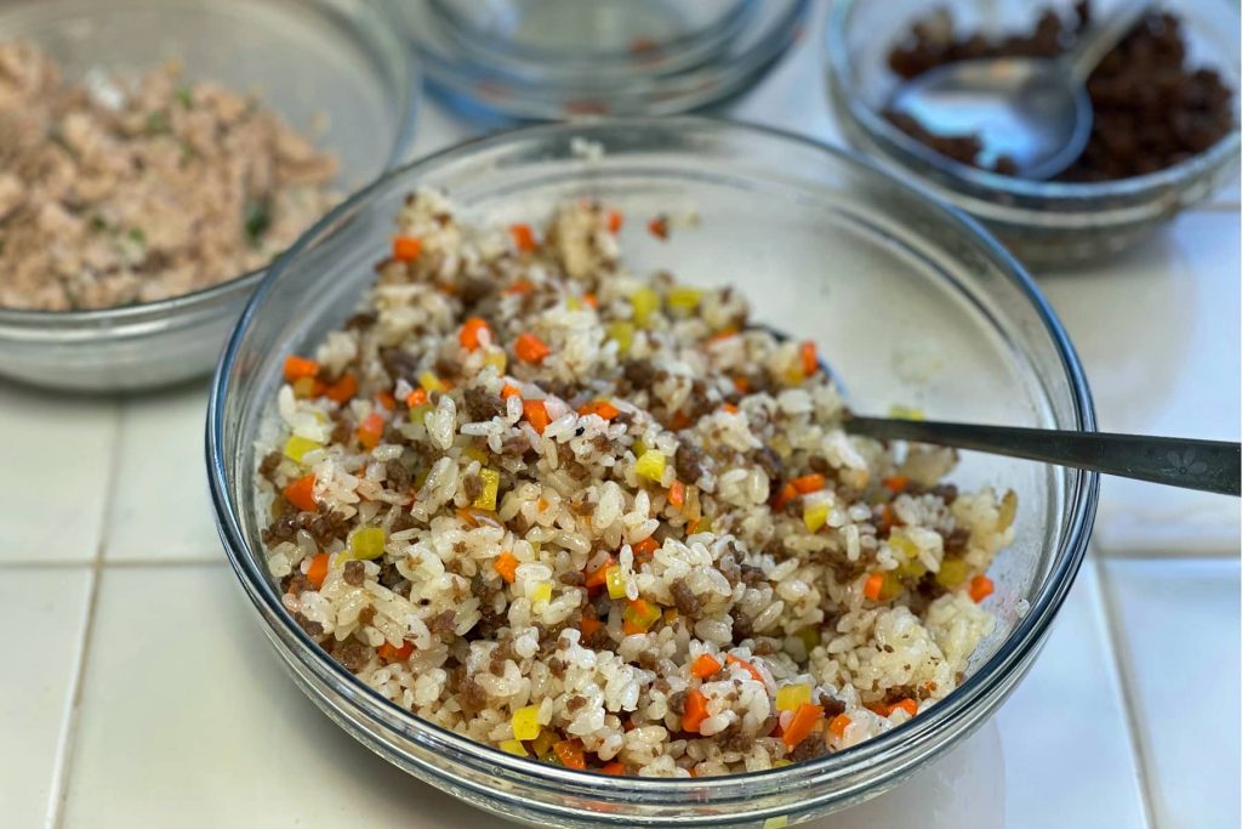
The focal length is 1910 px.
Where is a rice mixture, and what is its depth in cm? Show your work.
Pixel: (608, 516)
Opposite edges: (285, 392), (974, 646)
Size in the image = sqrt((974 - 285)^2 + (646 - 392)^2) = 734 px
Real size: about 19.4 cm
Depth = focal length * real size / size in the image = 1910 * 19.4 / 734 = 50.5 cm
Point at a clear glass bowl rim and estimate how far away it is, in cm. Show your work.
Pixel: (659, 787)
Opposite edges: (211, 476), (1081, 551)
Size in the image = sqrt((1081 - 211)^2 + (551 - 476)^2) = 873 px
Real size: about 22.0 cm
Depth = focal length * real size / size in the image = 1910 * 22.0 / 873 = 48.1 cm
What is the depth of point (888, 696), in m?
0.499
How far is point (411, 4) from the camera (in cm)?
71.5
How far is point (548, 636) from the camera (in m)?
0.489
